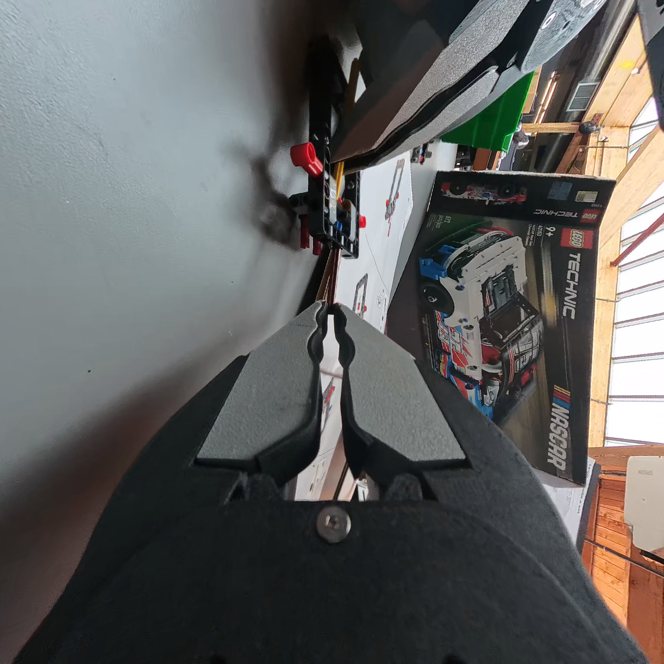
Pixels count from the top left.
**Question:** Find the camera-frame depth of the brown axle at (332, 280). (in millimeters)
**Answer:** 152 mm

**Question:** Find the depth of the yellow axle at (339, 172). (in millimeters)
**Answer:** 147 mm

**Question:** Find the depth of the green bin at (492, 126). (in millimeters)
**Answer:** 401 mm

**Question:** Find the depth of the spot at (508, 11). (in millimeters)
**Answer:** 111 mm

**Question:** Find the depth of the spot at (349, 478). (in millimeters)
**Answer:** 503 mm

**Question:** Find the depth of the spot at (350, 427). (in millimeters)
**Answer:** 73 mm

